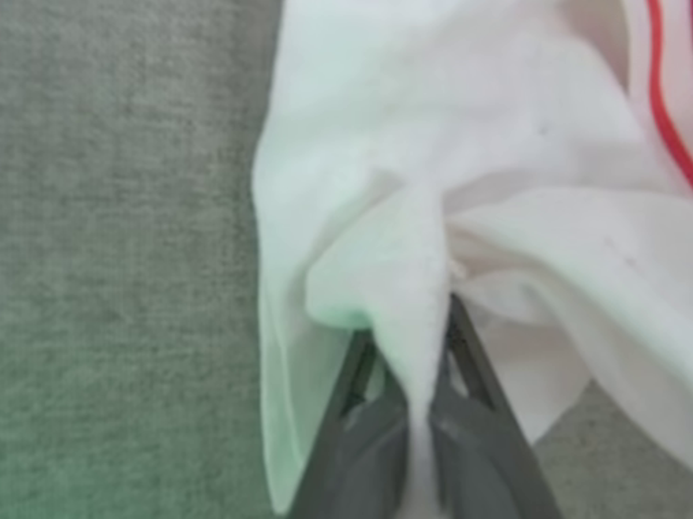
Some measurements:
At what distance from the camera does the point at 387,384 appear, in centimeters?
It's roughly 8.0 centimeters from the lens.
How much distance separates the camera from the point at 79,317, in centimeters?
Somewhere near 9.1 centimeters.
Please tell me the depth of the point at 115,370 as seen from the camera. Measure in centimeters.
Maybe 9.3 centimeters.
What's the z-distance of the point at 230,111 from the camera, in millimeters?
Somewhere near 94 millimeters.
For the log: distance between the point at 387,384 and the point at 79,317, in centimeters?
The distance is about 4.1 centimeters.
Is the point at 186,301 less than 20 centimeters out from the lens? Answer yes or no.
Yes
